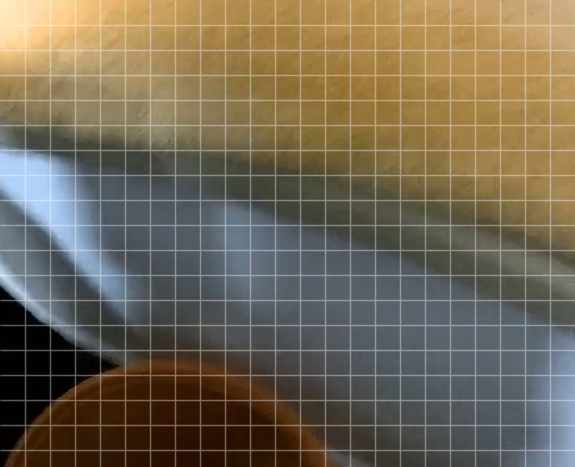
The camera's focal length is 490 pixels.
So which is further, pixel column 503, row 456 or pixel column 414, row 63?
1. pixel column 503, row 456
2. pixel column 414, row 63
1. pixel column 503, row 456

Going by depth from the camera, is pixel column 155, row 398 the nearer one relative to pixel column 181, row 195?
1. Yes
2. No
2. No

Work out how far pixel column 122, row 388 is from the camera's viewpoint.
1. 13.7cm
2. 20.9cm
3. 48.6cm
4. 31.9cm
4. 31.9cm

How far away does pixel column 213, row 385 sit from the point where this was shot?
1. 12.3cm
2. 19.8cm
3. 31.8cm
3. 31.8cm

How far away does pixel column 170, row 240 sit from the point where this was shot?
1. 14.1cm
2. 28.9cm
2. 28.9cm

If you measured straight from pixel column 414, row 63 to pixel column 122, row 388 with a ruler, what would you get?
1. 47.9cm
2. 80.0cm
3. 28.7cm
3. 28.7cm

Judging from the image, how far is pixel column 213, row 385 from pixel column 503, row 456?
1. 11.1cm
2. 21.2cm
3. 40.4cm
2. 21.2cm

